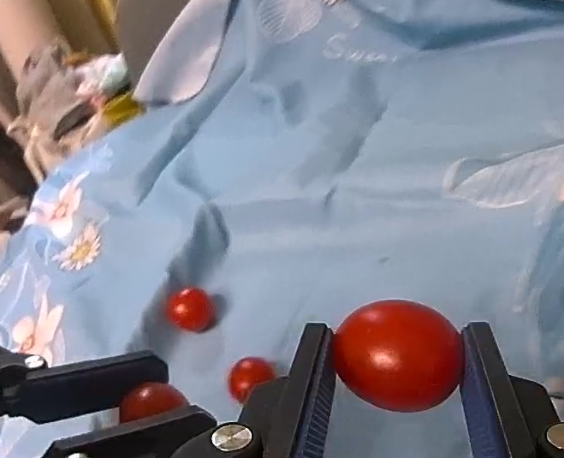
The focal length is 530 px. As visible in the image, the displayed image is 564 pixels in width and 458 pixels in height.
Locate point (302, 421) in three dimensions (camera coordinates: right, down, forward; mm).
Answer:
(3, 33, 87)

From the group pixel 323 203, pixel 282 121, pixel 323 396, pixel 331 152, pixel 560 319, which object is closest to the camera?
pixel 323 396

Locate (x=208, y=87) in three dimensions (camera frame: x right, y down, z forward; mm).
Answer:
(-94, -170, 628)

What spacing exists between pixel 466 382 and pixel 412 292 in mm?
216

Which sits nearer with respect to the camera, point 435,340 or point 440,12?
point 435,340

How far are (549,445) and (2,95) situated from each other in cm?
171.7

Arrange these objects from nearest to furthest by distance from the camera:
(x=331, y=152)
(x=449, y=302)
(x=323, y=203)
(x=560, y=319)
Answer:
1. (x=560, y=319)
2. (x=449, y=302)
3. (x=323, y=203)
4. (x=331, y=152)

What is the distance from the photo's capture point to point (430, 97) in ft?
1.534

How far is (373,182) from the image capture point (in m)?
0.363

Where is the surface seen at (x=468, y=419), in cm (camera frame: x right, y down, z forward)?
(3.5, 3.9, 9.5)

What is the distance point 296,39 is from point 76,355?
424 millimetres

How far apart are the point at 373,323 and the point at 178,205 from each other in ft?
1.165

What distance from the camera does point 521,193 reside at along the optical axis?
0.309 meters

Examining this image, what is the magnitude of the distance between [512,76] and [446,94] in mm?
66

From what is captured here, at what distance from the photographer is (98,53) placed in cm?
132.4

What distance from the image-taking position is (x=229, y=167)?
50.3cm

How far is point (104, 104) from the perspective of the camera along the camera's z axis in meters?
0.819

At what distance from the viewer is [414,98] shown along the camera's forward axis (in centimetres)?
47.4

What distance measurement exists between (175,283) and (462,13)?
15.84 inches

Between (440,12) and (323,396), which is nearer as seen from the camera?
(323,396)

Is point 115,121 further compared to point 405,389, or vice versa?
point 115,121

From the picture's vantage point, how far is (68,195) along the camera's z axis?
0.595 metres

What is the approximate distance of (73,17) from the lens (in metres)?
1.251
